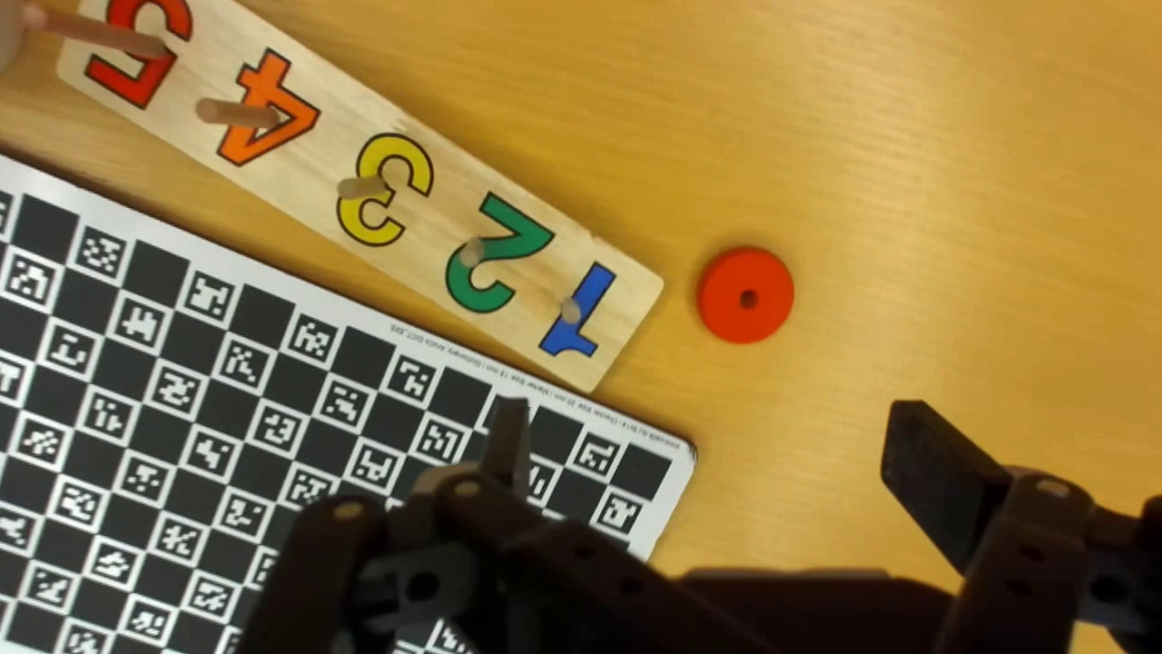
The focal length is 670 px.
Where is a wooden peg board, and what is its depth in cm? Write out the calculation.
Location: (345, 134)
Endpoints: (320, 232), (395, 105)
Apparent span = sqrt((395 - 320)^2 + (232 - 105)^2) = 147 px
Real span ≈ 5.2 cm
Distance = focal length * real span / apparent span = 670 * 5.2 / 147 = 23.7 cm
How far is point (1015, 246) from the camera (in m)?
0.257
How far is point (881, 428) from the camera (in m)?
0.278
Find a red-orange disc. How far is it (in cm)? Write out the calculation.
Location: (748, 284)
Endpoints: (698, 295), (793, 295)
Apparent span = 793 - 698 = 95 px
Real span ≈ 3.6 cm
Distance = focal length * real span / apparent span = 670 * 3.6 / 95 = 25.4 cm
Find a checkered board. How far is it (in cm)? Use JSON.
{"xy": [220, 396], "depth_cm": 25.8}
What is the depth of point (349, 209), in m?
0.237
